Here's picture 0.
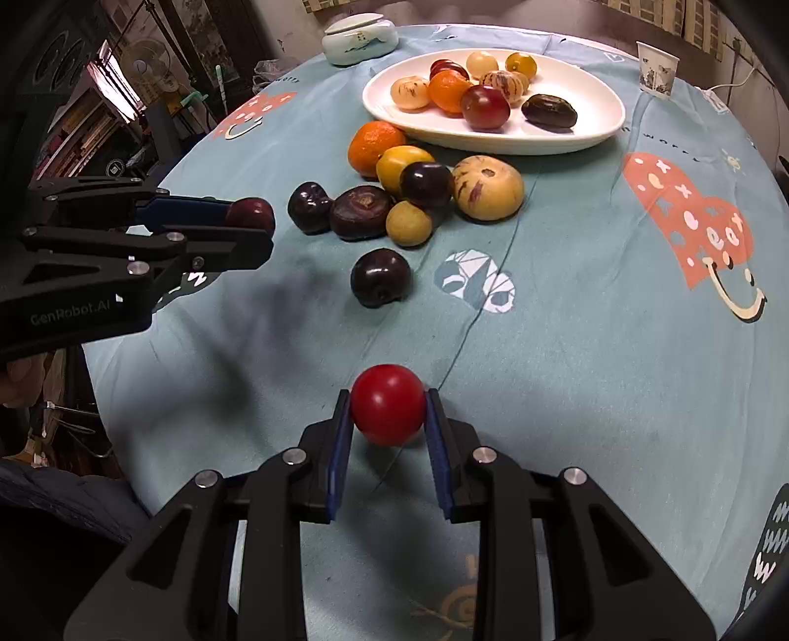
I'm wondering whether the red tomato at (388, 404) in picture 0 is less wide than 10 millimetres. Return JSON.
{"answer": false}
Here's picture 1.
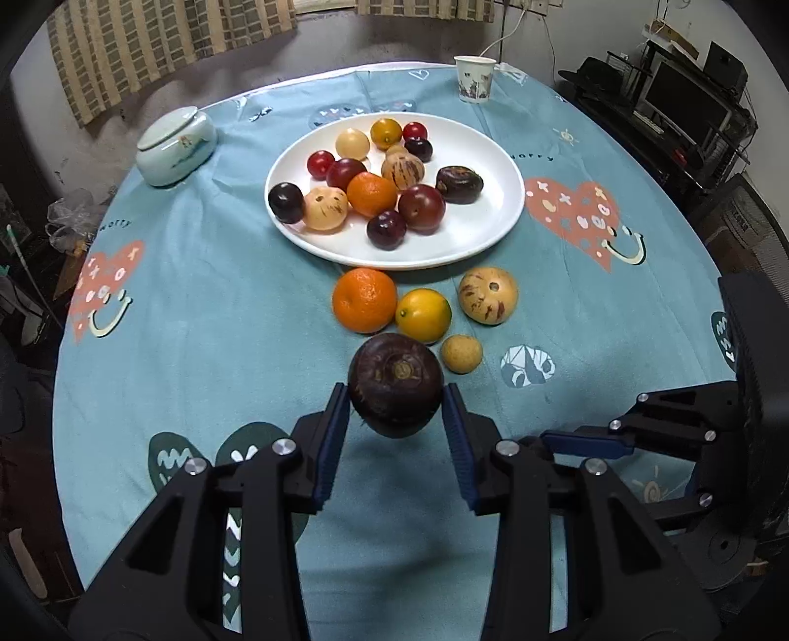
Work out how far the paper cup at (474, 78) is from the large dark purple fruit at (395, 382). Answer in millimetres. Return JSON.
{"answer_mm": 503}
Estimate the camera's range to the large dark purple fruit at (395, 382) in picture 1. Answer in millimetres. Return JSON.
{"answer_mm": 115}
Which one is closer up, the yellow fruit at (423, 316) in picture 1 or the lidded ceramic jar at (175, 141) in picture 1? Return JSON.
{"answer": "yellow fruit"}
